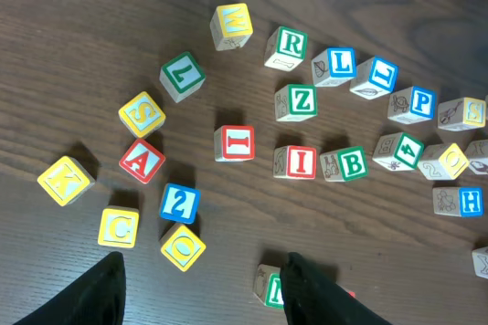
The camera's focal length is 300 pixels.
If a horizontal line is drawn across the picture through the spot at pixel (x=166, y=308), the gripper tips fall above it.
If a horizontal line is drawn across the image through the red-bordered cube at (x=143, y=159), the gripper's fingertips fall below it.
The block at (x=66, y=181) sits 17.9 cm from the gripper's fingertips.
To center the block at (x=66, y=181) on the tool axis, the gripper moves 10.8 cm left and 4.4 cm down.
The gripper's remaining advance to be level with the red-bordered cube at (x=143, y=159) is 15.6 cm.
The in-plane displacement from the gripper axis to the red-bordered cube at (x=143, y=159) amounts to 4.9 cm left and 3.4 cm down.
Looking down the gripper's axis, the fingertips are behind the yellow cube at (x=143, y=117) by 17.4 cm.
